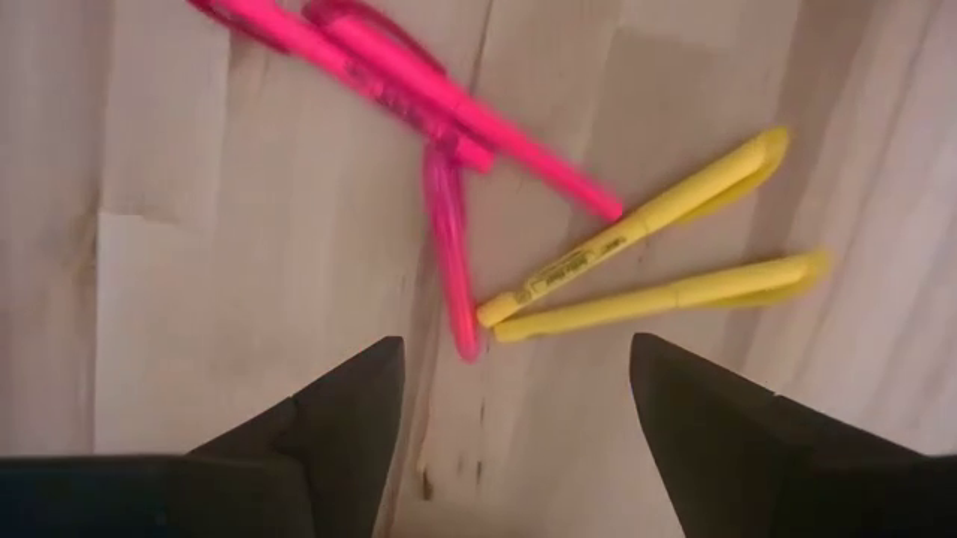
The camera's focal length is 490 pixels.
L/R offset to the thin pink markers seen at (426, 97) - 2.8 centimetres to the left
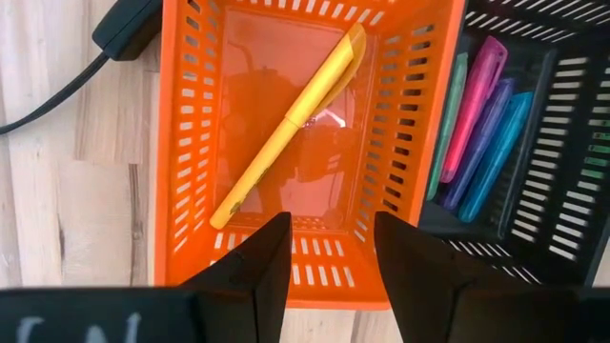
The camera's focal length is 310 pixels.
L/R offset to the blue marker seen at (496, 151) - 10.7 centimetres to the right
